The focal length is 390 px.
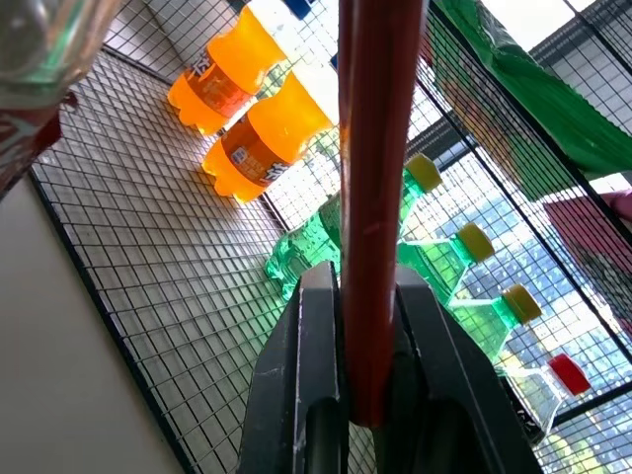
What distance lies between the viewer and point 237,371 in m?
0.230

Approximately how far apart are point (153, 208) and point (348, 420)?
0.233 meters

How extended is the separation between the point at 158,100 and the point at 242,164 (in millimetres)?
115

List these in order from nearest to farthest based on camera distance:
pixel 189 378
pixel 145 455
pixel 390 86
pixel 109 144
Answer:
pixel 390 86, pixel 145 455, pixel 189 378, pixel 109 144

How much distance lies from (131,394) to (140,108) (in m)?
0.250

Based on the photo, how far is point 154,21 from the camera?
483mm

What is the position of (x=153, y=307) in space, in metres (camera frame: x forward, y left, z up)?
(0.205, 0.083, -0.038)

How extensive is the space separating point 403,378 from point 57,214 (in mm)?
188

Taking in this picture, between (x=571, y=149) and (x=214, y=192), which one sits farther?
(x=214, y=192)

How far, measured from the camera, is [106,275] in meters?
0.191

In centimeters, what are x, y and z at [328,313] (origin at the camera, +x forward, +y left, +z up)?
(7.1, -0.3, -1.4)

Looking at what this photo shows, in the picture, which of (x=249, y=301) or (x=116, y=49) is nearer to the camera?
(x=249, y=301)

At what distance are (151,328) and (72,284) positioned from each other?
4.2 centimetres

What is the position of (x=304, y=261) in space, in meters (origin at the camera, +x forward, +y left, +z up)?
(0.320, 0.006, -0.021)

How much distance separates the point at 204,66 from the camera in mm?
356

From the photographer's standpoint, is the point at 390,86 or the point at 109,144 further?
the point at 109,144

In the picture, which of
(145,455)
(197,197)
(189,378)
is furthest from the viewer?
(197,197)

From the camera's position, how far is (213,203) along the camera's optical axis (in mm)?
337

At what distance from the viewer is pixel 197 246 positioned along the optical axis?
0.277m

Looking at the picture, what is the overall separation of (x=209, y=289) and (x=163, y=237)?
45 millimetres

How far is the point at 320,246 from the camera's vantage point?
0.312 m

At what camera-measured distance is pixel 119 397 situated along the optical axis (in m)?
0.161

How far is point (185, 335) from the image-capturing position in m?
0.213
